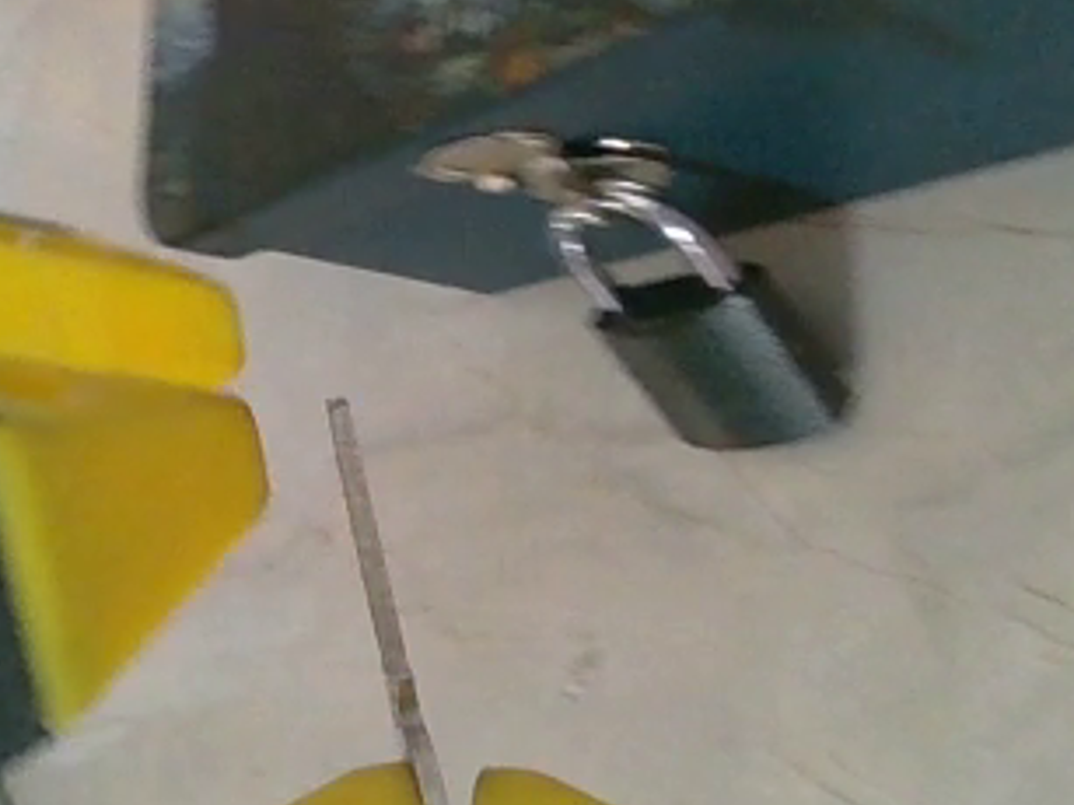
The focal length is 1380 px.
longest dimension the padlock
Answer in a sentence.
Answer:
It's about 48 mm long.
